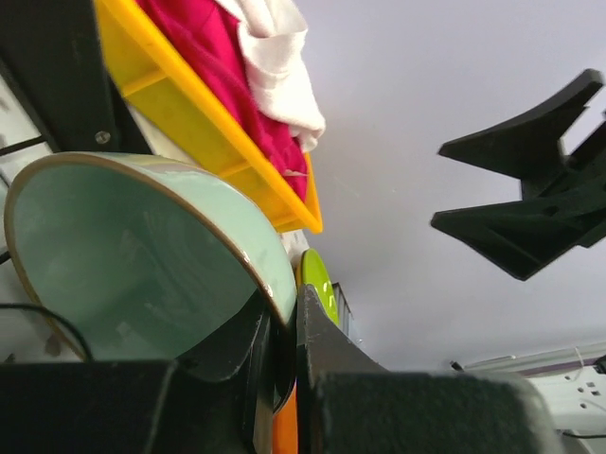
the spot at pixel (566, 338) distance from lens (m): 0.764
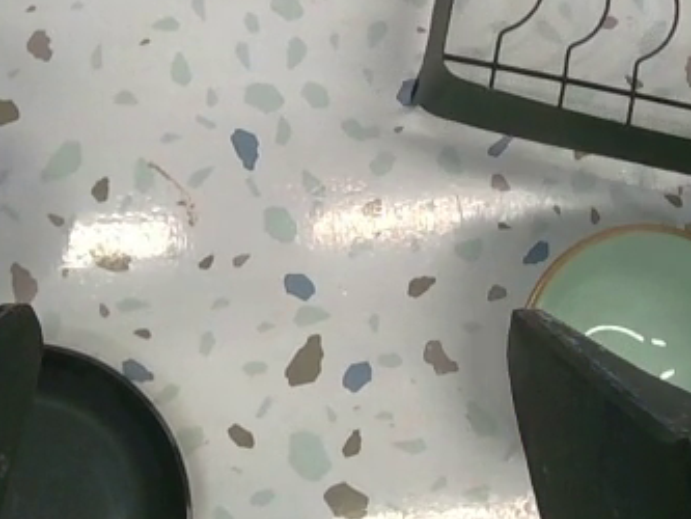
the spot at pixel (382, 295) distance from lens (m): 0.402
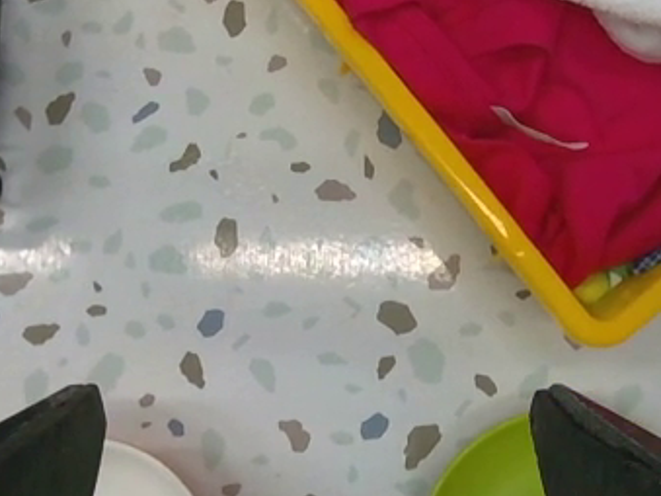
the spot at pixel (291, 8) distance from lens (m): 0.426
